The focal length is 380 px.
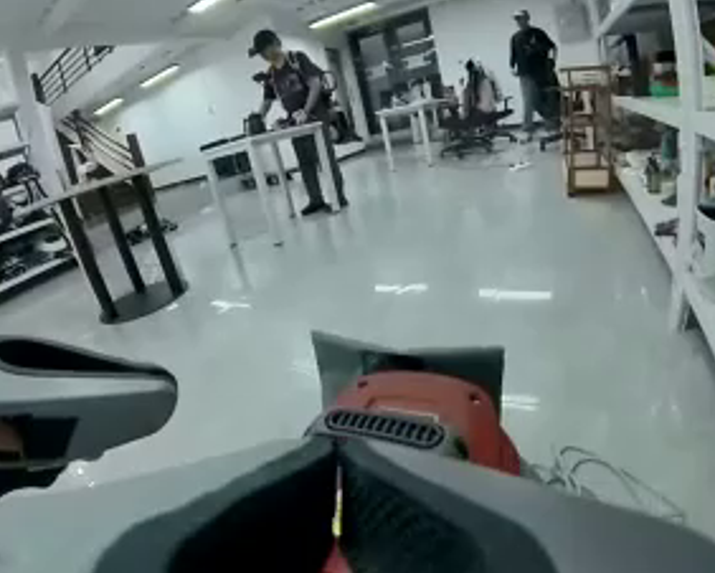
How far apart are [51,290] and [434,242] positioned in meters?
3.341

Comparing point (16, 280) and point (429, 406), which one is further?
point (16, 280)

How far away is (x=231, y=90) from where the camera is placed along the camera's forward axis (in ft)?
15.387

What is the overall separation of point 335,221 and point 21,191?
323.9 cm

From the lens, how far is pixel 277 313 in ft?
5.441

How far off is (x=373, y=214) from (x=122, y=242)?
1.774 m

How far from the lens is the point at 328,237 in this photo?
2.573 m

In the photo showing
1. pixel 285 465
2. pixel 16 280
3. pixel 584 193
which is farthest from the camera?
pixel 16 280

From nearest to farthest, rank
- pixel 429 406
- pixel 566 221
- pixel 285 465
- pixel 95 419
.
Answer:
pixel 285 465
pixel 95 419
pixel 429 406
pixel 566 221

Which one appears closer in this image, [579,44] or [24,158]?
[24,158]

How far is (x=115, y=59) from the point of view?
4536mm

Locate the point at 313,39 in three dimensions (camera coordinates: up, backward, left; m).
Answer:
(3.660, -4.951, 0.637)

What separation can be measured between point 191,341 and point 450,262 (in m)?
1.224

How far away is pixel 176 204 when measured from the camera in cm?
504.5

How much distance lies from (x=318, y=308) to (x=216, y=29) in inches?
198.87

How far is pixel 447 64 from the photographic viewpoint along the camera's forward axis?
194.33 inches

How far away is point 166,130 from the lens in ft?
16.228

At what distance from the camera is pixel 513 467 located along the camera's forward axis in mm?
310

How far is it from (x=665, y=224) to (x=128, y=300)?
8.914 ft

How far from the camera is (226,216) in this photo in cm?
274.6

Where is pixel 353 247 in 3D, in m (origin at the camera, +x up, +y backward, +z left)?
(0.235, -2.275, 0.022)

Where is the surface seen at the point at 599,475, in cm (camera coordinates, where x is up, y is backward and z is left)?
(-37.9, -65.5, -47.7)

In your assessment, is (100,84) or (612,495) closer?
(612,495)
